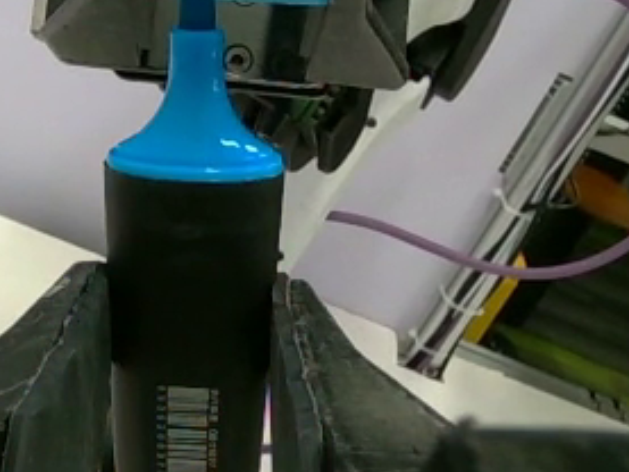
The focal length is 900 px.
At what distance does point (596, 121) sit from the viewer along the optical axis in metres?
0.754

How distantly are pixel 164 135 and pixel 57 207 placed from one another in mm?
725

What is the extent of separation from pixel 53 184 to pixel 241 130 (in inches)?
28.13

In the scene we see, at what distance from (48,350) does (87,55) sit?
9.5cm

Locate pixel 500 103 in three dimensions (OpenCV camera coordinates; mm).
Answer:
(158, -115, 778)

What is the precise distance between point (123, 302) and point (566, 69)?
688 millimetres

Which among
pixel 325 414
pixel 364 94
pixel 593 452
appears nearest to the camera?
pixel 593 452

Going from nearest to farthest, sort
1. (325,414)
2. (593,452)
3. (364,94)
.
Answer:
1. (593,452)
2. (325,414)
3. (364,94)

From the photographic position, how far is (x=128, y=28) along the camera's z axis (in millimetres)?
167

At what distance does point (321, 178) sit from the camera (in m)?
0.530

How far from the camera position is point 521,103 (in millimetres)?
778

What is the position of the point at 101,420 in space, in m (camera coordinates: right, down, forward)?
(-0.021, 0.018, 0.085)

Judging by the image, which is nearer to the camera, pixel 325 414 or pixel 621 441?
pixel 621 441

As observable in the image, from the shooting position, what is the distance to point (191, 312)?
13.7cm

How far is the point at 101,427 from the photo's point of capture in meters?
0.083

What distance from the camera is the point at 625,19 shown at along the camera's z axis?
2.383ft

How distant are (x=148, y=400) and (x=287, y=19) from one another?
0.396ft

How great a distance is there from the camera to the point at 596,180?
2.623m

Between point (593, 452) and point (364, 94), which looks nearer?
point (593, 452)

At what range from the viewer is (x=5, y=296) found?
68.7cm

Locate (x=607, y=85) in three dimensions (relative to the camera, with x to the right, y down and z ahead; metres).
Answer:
(0.235, -0.123, 0.740)
